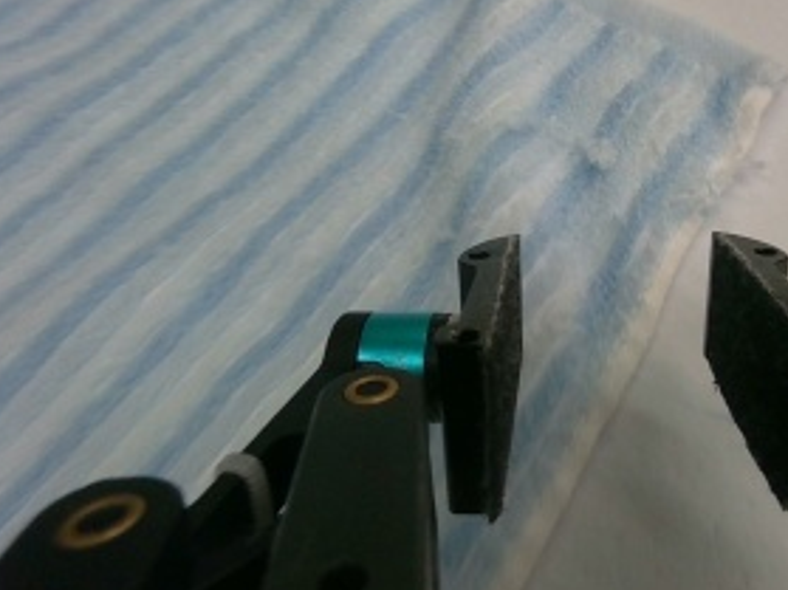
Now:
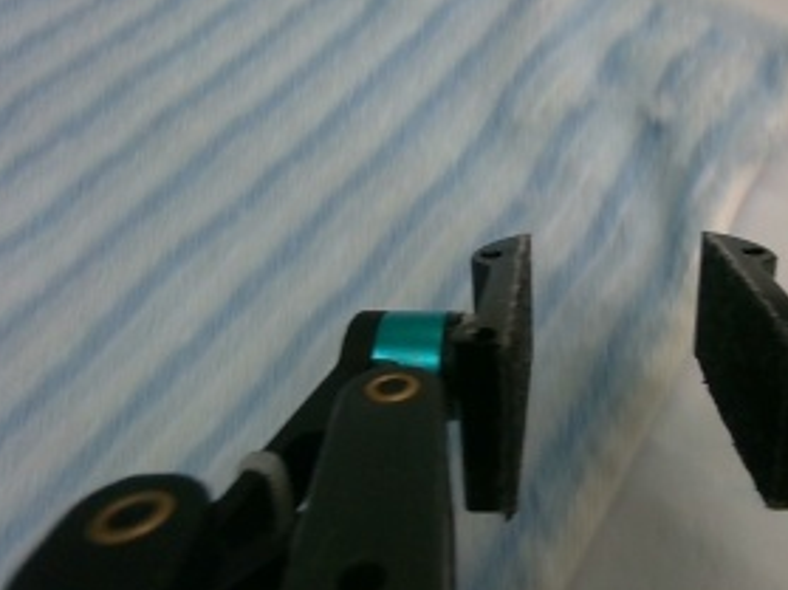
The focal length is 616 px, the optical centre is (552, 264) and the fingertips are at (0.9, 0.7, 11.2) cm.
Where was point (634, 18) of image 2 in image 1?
[584, 37]
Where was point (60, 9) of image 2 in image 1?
out of view
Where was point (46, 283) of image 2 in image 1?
[22, 280]
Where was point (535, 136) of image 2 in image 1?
[469, 158]
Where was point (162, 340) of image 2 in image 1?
[128, 339]
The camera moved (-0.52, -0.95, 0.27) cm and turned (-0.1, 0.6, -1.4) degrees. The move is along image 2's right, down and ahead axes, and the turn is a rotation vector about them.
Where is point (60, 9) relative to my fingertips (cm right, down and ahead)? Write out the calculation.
In image 1: out of view, so can't triangulate
Depth by eye: about 18.3 cm
Right of the camera: about -14.8 cm
Down from the camera: about -7.7 cm
Offset = (right, down, depth) - fingertips = (-14.8, -7.7, 18.3) - (0.9, 0.7, 11.2) = (-15.7, -8.4, 7.1) cm
Between the fingers? no
